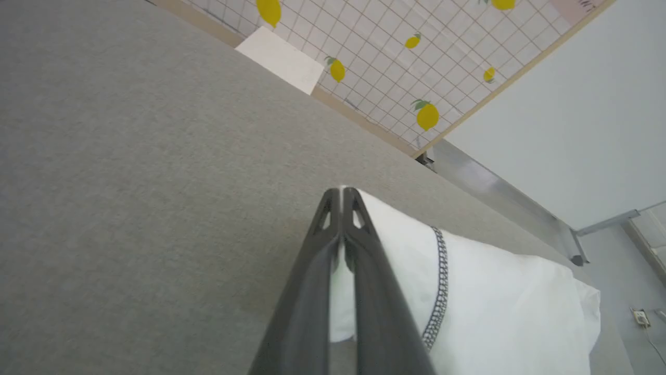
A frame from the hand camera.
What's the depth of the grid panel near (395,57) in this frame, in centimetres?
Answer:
75 centimetres
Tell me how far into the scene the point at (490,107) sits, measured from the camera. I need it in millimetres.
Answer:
990 millimetres
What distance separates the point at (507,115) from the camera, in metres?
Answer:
1.00 metres
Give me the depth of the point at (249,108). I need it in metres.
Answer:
0.28 metres
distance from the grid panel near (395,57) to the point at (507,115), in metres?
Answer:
0.58 metres
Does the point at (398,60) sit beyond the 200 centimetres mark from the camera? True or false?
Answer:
false
